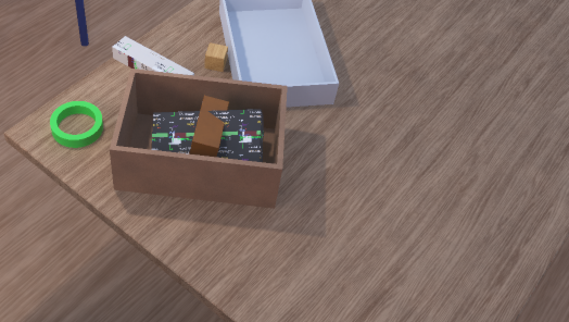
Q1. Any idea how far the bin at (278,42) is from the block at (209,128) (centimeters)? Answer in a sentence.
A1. I get 41 centimeters.

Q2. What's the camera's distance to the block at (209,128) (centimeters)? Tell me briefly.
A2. 123 centimeters or so.

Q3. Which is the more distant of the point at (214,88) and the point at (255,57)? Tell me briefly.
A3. The point at (255,57), I'd say.

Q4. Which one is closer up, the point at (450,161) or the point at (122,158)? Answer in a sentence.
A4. The point at (122,158) sits closer.

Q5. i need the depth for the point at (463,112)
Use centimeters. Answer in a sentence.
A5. That's 149 centimeters.

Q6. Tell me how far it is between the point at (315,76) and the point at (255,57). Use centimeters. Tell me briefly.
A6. ~14 centimeters

